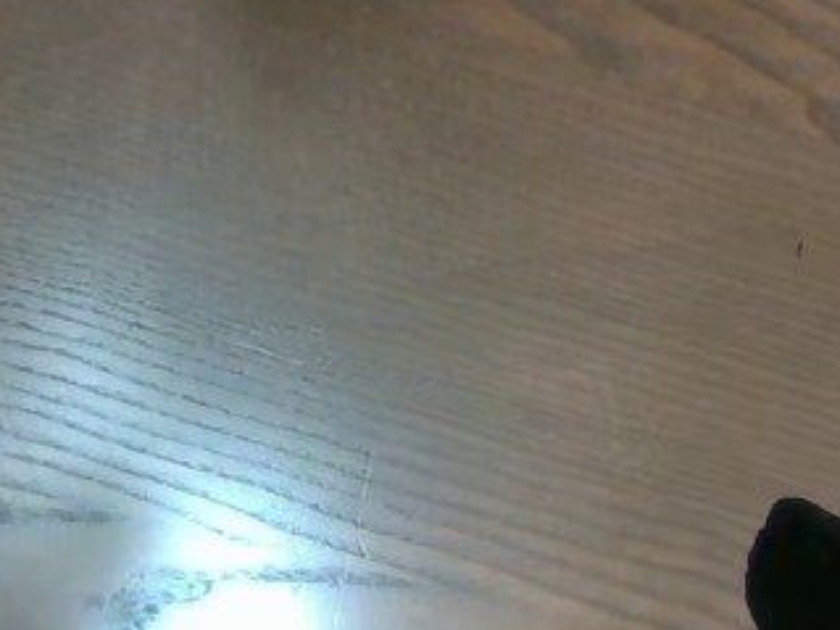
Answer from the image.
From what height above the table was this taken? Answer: 266 millimeters
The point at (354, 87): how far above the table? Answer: 0 millimeters
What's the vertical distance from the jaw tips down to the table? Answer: 178 millimeters
